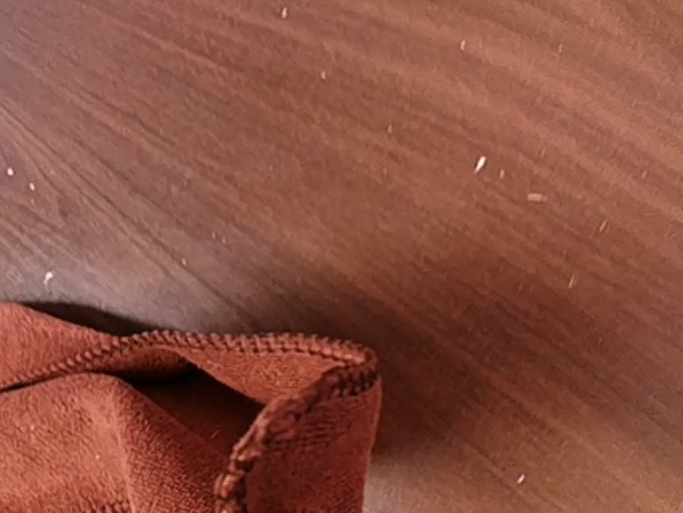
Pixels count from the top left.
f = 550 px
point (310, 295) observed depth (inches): 8
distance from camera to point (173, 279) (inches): 8
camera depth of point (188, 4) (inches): 9
